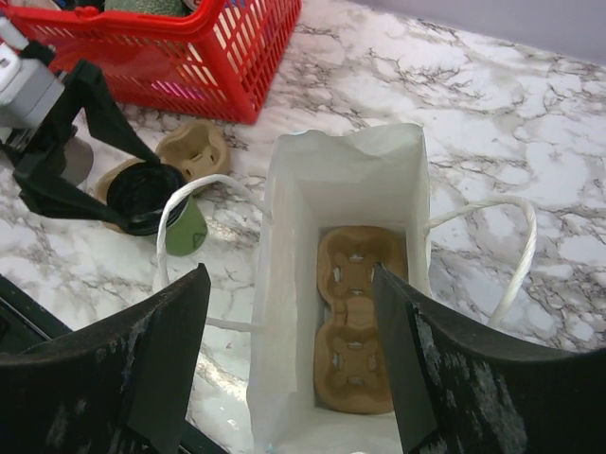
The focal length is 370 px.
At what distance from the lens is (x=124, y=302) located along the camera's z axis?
1.841 ft

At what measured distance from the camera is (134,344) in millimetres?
85

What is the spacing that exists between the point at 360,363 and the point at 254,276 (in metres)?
0.19

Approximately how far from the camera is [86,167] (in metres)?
0.65

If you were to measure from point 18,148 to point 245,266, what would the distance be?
310 mm

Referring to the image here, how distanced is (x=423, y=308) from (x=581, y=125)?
55.7 centimetres

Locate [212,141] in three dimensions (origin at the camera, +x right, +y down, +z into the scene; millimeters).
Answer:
(-138, -130, 550)

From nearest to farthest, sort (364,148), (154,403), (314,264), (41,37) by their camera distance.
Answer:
1. (154,403)
2. (364,148)
3. (314,264)
4. (41,37)

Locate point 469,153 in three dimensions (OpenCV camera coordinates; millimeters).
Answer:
(232, -107, 524)

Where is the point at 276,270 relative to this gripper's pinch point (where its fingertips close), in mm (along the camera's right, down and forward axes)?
(-14, 10, 117)

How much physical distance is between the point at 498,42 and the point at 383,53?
0.573 feet

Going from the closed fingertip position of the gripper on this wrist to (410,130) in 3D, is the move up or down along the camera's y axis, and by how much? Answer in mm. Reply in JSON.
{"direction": "up", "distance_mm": 90}

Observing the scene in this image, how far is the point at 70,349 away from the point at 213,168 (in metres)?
0.48

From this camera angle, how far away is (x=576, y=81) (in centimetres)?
52.4

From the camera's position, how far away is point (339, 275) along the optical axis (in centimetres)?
48.5

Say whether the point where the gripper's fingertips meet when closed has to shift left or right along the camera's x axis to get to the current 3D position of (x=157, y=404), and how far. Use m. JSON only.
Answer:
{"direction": "left", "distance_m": 0.033}

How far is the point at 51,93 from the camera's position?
258mm

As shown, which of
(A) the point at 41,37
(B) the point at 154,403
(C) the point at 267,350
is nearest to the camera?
(B) the point at 154,403

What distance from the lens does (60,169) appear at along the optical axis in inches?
14.48

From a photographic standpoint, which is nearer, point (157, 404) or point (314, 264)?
point (157, 404)

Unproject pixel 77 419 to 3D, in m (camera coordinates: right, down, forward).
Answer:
(-0.040, 0.033, 0.064)

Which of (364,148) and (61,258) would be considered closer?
(364,148)

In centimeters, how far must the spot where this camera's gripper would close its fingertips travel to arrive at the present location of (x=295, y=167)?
17.3

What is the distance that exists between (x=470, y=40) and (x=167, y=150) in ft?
1.66

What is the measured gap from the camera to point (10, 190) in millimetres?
681

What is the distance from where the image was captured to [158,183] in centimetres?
40.1

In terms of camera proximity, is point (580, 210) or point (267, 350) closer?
point (267, 350)
